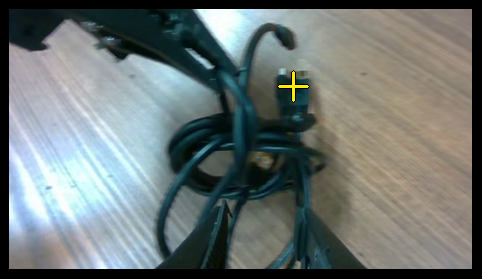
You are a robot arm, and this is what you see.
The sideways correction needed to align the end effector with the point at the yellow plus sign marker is 0.024 m right.
